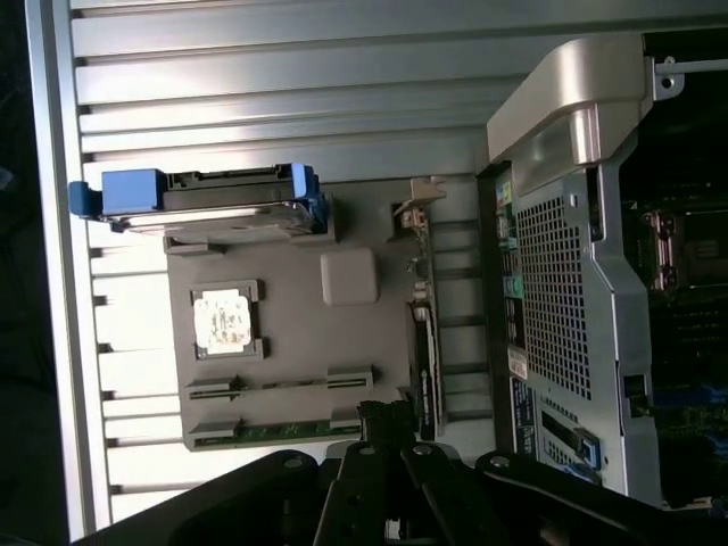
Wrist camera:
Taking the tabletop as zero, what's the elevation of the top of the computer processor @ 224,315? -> 0.023 m
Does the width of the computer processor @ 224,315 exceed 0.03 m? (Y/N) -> Y
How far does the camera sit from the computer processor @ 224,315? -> 0.349 m
